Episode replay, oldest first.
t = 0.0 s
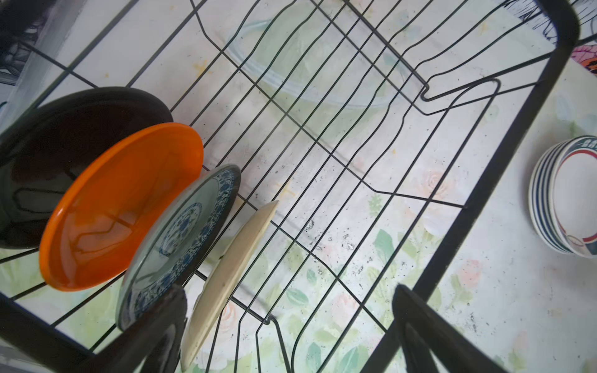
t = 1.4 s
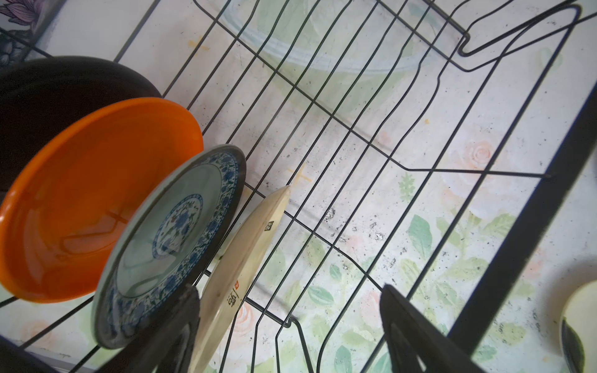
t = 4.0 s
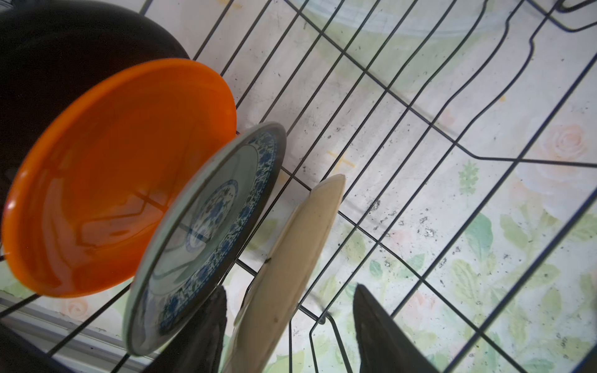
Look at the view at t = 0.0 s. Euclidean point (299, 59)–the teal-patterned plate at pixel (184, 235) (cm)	25
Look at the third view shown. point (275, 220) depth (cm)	23
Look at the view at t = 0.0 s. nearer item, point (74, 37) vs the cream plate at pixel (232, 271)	cream plate at pixel (232, 271)
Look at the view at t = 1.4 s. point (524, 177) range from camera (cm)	28
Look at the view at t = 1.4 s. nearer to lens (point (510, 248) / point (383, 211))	point (510, 248)
